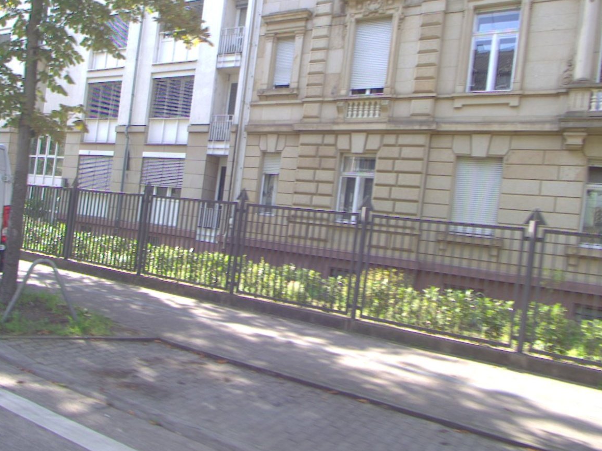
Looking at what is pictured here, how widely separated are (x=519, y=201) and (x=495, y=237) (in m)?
1.04

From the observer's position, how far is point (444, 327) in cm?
832

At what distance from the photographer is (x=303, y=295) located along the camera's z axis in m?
9.69

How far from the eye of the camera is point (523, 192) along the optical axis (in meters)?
13.2

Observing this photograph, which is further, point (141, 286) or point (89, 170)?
point (89, 170)

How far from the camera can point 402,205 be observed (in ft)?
47.1

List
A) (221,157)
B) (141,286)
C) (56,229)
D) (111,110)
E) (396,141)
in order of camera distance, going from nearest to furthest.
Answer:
1. (141,286)
2. (56,229)
3. (396,141)
4. (221,157)
5. (111,110)

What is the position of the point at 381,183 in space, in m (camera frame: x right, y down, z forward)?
(2.23, -1.13, 14.69)

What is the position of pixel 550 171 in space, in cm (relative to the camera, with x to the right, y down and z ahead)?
(601, -125, 1301)

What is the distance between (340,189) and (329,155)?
1.09 metres

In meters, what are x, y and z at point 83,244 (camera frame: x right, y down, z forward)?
(-5.35, 0.44, 12.14)

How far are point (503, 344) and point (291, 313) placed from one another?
12.0 ft

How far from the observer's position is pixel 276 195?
16859mm

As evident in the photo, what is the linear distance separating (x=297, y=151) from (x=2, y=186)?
960cm

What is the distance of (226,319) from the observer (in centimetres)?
830

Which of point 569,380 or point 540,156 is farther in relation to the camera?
point 540,156

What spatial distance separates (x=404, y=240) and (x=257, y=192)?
5.20 m

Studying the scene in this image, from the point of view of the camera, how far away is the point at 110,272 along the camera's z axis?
11.3 meters

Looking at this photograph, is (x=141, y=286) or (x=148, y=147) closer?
(x=141, y=286)

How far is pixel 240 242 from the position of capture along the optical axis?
999cm

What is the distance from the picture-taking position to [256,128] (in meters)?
16.8

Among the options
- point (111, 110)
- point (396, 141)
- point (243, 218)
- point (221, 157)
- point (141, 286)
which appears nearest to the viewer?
point (243, 218)

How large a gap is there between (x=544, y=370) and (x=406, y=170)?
25.9 ft
